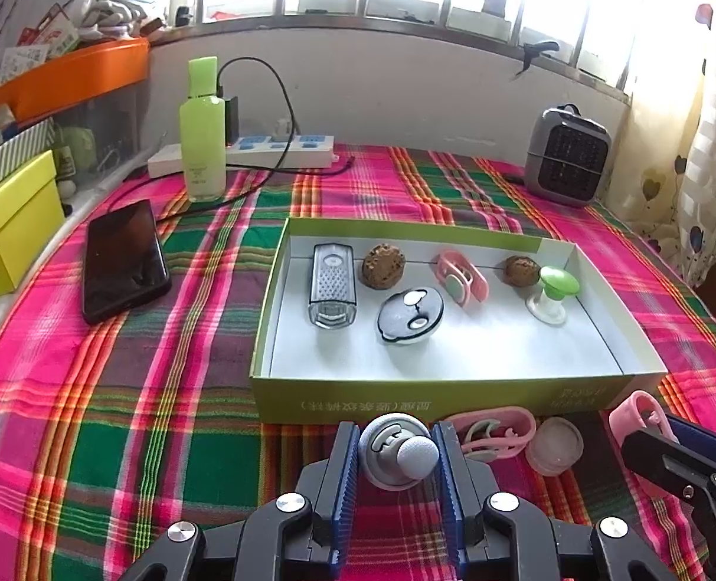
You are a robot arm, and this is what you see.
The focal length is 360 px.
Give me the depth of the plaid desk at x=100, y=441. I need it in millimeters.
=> 146 mm
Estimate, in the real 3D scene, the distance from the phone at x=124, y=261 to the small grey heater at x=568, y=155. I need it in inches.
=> 20.3 in
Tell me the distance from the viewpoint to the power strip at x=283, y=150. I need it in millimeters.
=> 425 mm
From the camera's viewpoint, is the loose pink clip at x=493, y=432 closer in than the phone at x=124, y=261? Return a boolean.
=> true
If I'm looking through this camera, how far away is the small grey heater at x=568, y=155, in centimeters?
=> 40.7 cm
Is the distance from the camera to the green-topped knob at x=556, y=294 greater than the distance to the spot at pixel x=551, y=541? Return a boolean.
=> true
